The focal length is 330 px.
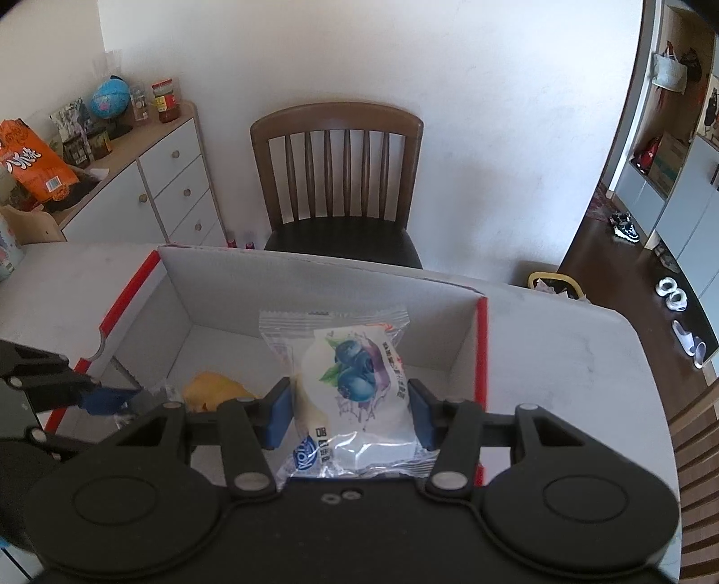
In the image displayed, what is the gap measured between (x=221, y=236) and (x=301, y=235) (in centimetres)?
41.0

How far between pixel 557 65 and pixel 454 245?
27.64 inches

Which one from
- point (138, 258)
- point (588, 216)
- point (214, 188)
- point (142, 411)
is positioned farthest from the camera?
point (588, 216)

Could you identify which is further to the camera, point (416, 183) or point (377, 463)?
point (416, 183)

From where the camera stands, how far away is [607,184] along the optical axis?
2.04m

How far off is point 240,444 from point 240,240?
125.8 centimetres

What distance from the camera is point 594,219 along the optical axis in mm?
1854

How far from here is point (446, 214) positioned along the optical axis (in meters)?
1.02

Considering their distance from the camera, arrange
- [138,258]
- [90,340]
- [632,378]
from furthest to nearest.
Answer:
1. [138,258]
2. [90,340]
3. [632,378]

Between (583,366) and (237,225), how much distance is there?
1168mm

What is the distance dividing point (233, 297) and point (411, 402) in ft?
0.68

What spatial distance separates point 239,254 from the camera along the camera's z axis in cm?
24.5

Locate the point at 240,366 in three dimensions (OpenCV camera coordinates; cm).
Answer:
(-10.6, 5.7, 30.4)

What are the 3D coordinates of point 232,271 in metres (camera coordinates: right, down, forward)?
(-0.096, -0.029, 0.258)

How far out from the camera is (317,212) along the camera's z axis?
0.99m

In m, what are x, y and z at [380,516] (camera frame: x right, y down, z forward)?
(0.005, 0.036, 0.049)

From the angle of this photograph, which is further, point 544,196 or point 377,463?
point 544,196

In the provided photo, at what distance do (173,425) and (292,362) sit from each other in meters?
0.07

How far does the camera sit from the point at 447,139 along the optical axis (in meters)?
0.83

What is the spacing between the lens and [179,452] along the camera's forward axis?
0.221 ft

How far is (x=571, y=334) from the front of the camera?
0.33 metres

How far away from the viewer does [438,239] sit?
1.10 metres

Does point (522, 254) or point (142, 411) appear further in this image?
point (522, 254)
